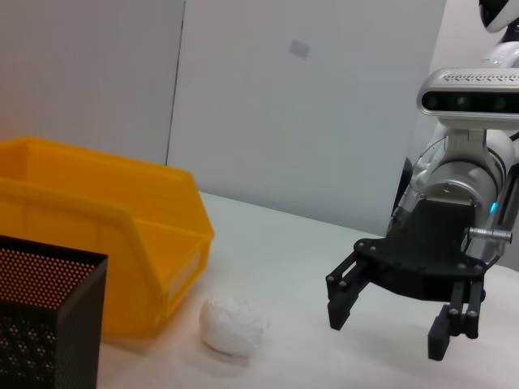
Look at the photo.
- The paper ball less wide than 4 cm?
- nope
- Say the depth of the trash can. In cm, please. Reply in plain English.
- Estimated at 38.5 cm.
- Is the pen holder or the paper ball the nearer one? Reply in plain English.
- Closer: the pen holder
